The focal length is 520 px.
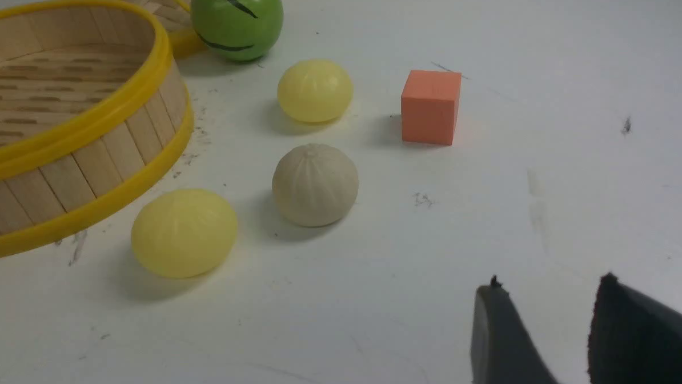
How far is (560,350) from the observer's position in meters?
0.239

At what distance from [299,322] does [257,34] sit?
0.271 metres

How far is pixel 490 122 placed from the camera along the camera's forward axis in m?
0.370

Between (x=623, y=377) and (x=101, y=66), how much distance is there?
438 millimetres

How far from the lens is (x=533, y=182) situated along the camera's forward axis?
32.1cm

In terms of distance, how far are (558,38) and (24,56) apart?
1.504ft

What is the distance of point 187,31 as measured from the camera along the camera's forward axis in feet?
1.580

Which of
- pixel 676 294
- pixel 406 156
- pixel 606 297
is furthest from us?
pixel 406 156

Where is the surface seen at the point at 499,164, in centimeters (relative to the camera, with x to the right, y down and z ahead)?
(10.3, -1.8, 33.7)

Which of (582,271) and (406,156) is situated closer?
(582,271)

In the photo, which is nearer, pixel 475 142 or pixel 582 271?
pixel 582 271

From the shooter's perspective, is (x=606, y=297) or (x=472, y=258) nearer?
(x=606, y=297)

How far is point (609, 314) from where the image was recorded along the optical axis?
0.101 meters

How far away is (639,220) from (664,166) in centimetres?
5.4

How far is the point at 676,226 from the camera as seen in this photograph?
0.286 m

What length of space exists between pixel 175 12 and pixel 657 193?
43.6cm

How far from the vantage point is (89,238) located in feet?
1.062

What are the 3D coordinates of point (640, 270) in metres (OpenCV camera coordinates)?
(0.155, 0.040, 0.267)

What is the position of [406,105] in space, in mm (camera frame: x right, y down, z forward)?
(43, -57, 341)

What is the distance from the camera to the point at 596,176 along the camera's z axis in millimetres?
320

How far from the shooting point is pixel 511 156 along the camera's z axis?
0.341m

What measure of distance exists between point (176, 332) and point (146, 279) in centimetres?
4.4

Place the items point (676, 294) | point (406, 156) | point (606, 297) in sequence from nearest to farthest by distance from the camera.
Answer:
point (606, 297), point (676, 294), point (406, 156)
